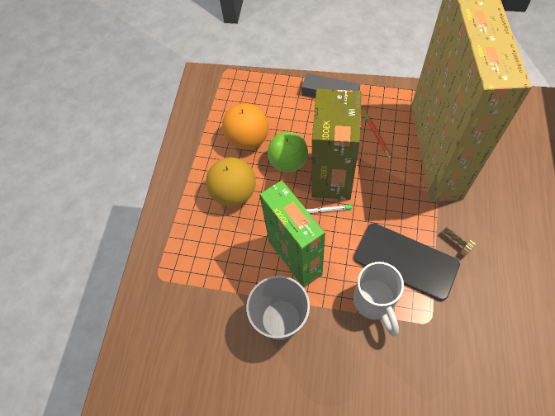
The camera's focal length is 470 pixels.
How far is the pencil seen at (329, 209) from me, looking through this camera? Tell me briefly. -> 31.2 inches from the camera.
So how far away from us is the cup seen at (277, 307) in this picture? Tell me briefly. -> Approximately 28.4 inches.
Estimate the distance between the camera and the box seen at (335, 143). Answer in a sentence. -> That's 26.0 inches.
